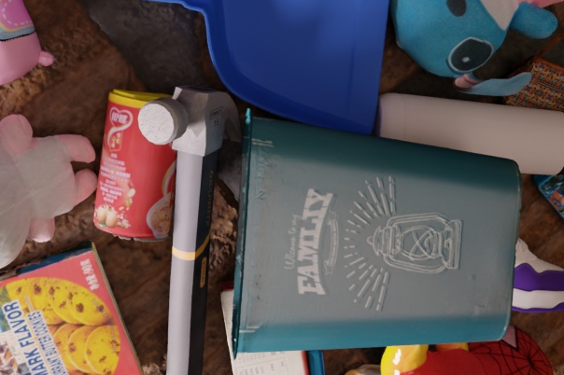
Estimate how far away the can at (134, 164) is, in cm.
75.3
